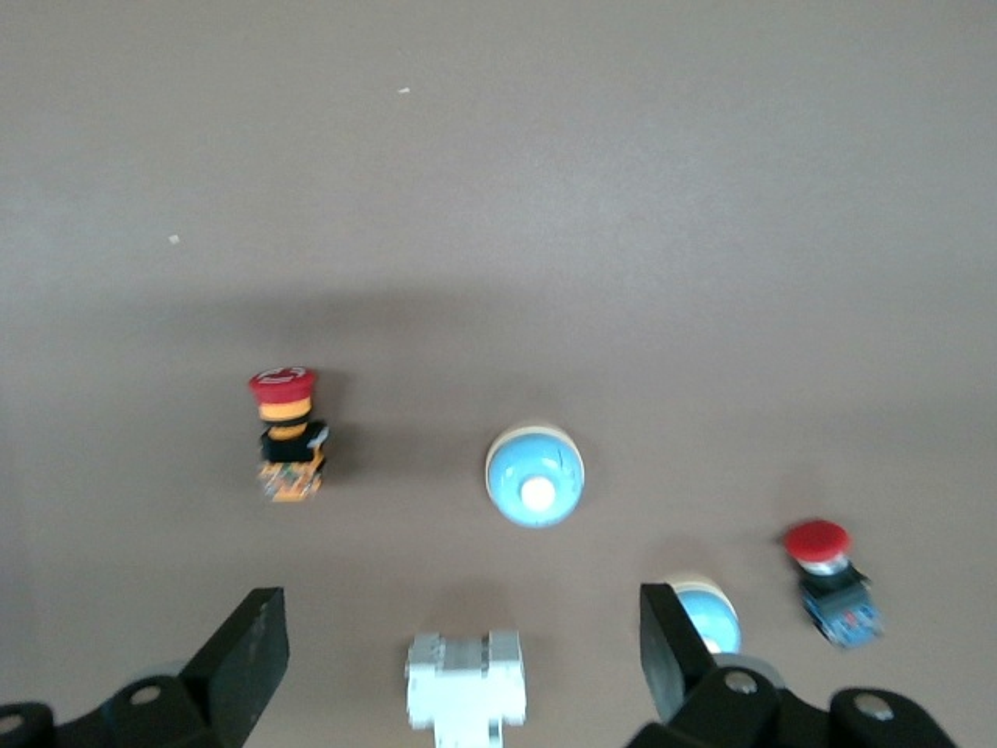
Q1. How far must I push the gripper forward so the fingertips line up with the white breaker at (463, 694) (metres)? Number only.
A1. 0.209

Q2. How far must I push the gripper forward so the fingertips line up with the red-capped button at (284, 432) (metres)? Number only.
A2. 0.203

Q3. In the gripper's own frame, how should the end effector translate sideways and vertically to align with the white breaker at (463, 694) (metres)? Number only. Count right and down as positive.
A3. -0.012, 0.173

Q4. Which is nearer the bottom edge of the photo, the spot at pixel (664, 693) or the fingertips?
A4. the spot at pixel (664, 693)

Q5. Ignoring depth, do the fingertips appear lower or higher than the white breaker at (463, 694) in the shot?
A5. higher

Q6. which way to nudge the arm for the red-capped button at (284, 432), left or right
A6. left

